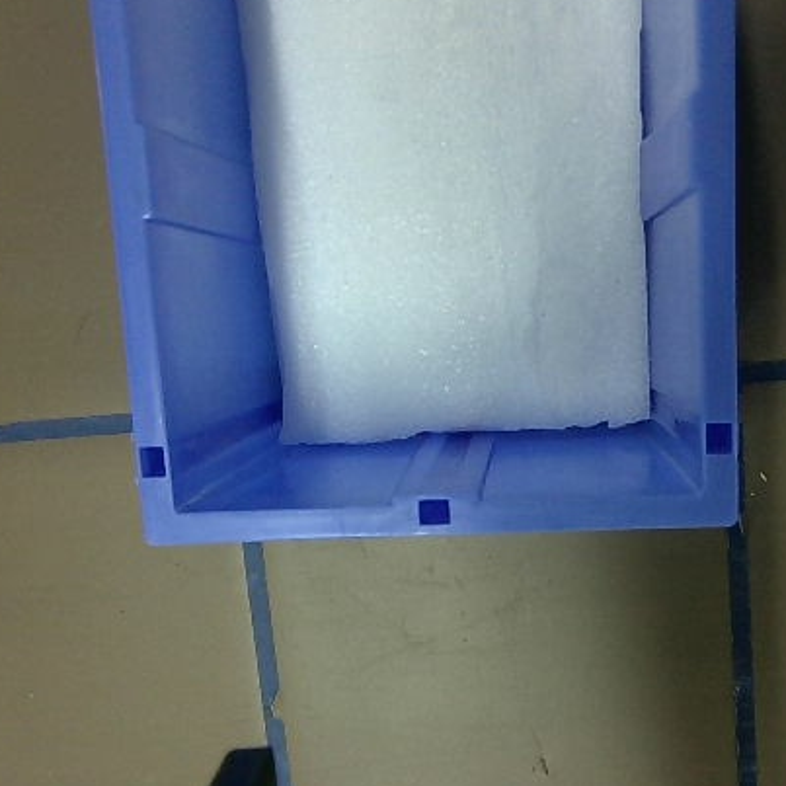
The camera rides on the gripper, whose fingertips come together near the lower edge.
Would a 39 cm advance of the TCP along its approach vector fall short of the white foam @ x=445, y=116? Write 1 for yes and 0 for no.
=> 0
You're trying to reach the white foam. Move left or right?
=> left
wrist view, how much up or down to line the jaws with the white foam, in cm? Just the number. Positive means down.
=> -17.0
